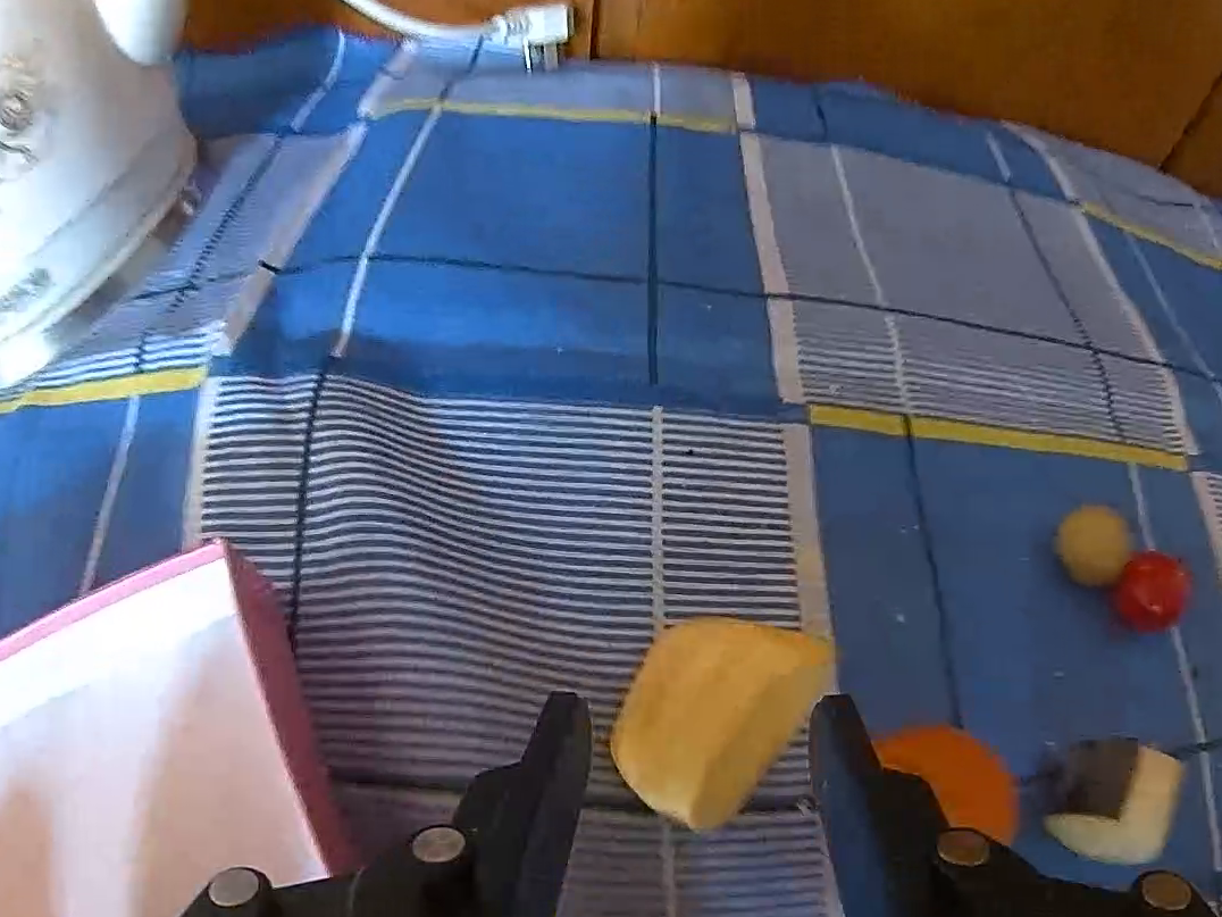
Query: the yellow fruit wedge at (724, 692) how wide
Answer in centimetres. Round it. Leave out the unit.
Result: 3
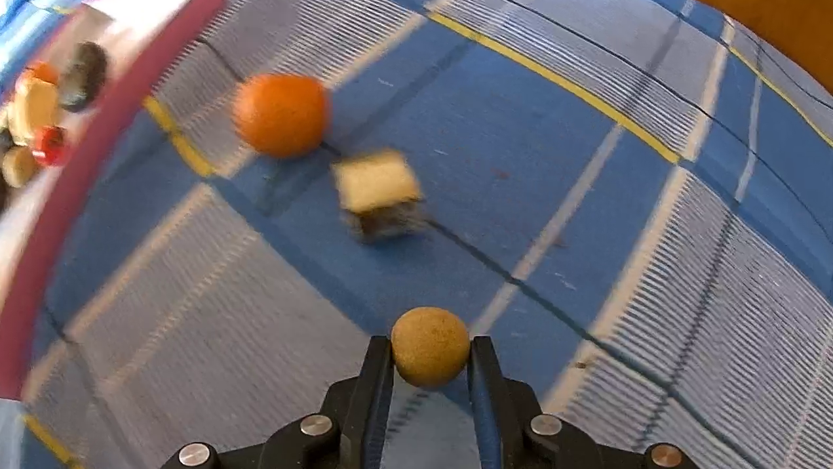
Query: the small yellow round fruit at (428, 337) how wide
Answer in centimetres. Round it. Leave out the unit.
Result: 2
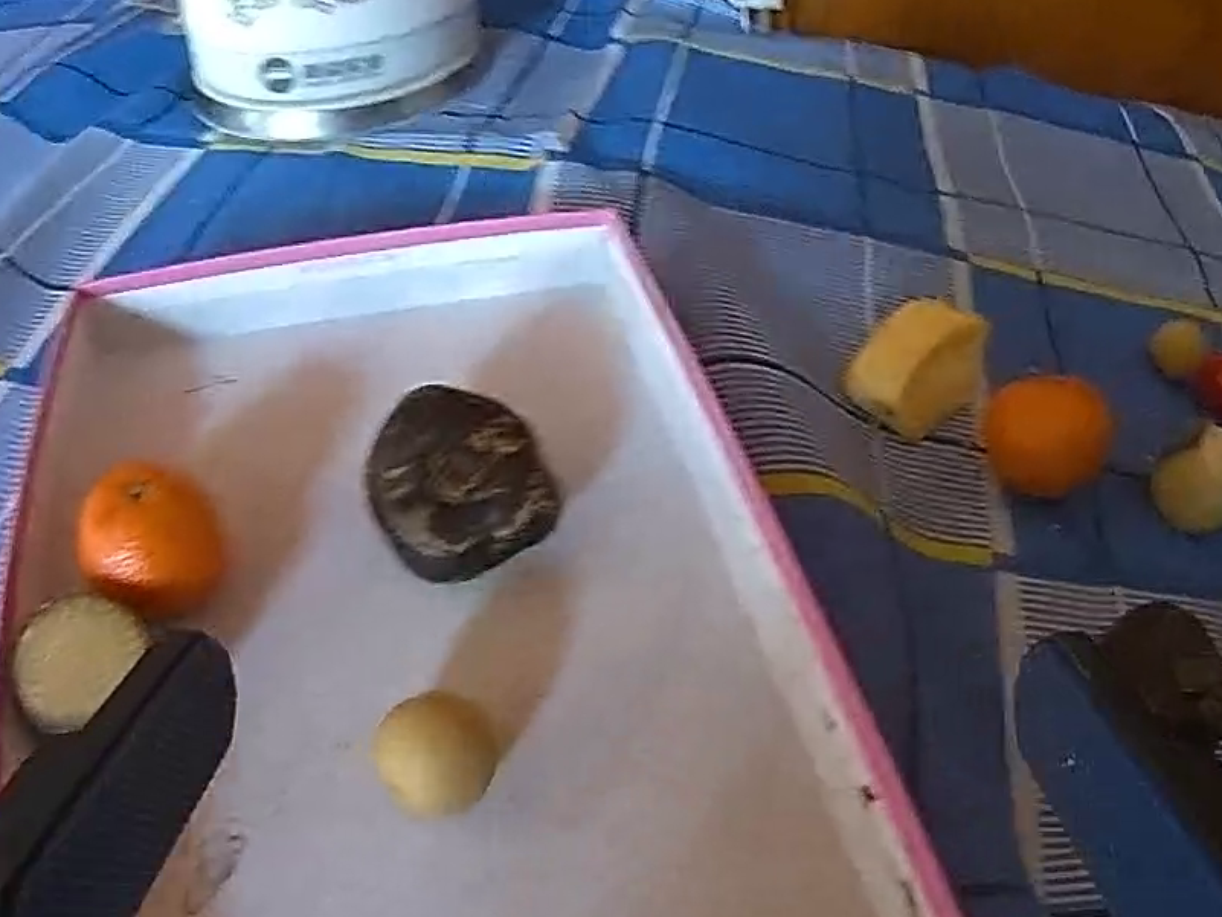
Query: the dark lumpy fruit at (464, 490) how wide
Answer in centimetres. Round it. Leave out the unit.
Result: 4
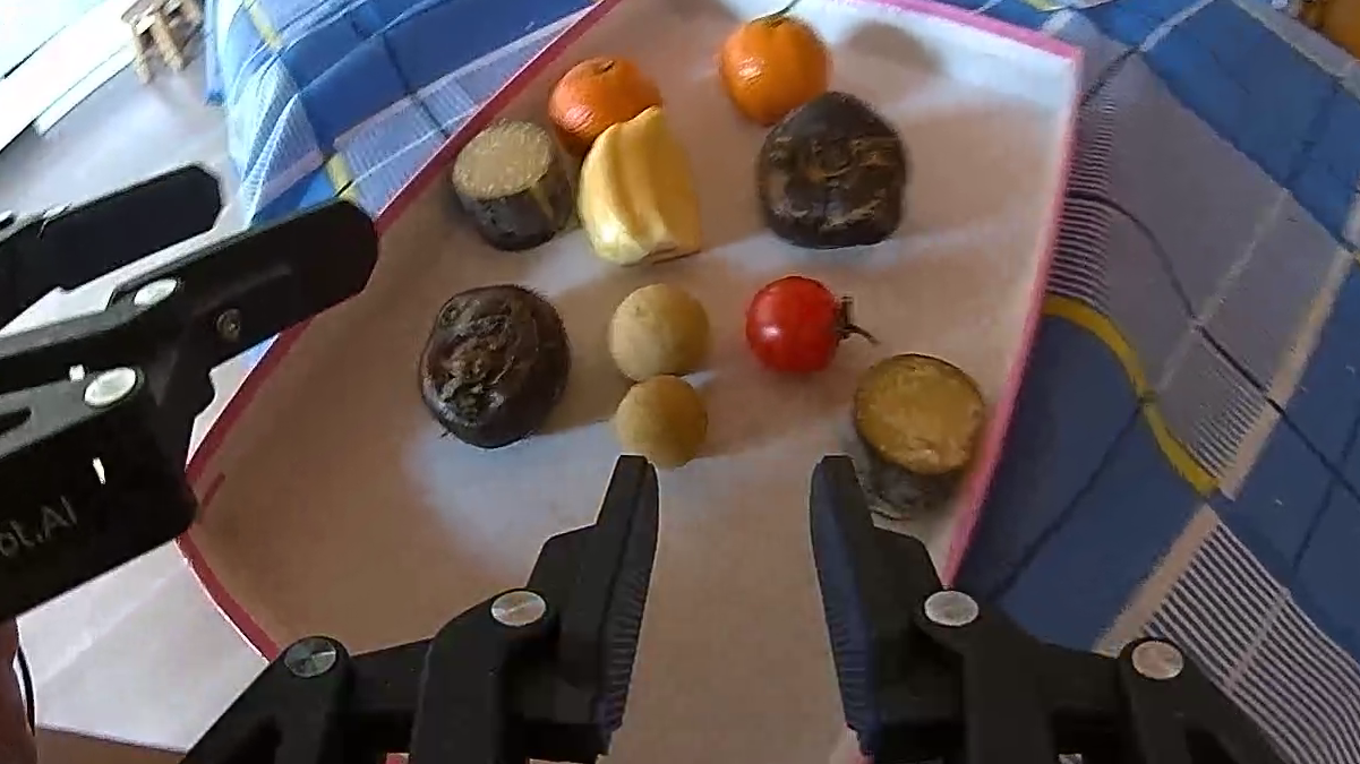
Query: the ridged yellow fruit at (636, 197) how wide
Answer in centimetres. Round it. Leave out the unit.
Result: 4
